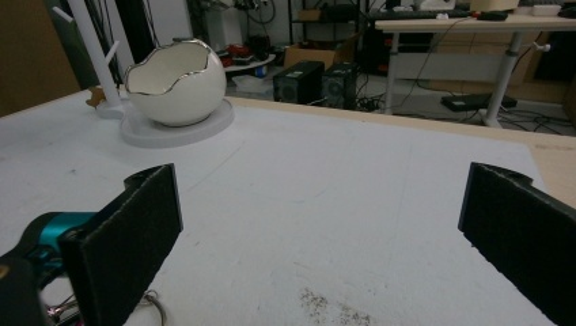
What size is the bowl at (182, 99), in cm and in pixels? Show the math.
True size ≈ 12.5 cm
Opposite edges: (131, 100), (222, 69)
Size in the image = √((222 - 131)² + (100 - 69)²) = 96 px
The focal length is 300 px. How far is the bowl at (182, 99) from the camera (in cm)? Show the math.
Distance from the camera = focal length × true size / size in the image = 300 × 12.5 / 96 = 39.1 cm
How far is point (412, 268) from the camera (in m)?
0.21
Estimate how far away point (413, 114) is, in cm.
189.9
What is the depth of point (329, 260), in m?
0.22
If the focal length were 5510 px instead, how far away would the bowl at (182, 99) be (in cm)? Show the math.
Distance from the camera = focal length × true size / size in the image = 5510 × 12.5 / 96 = 717.4 cm
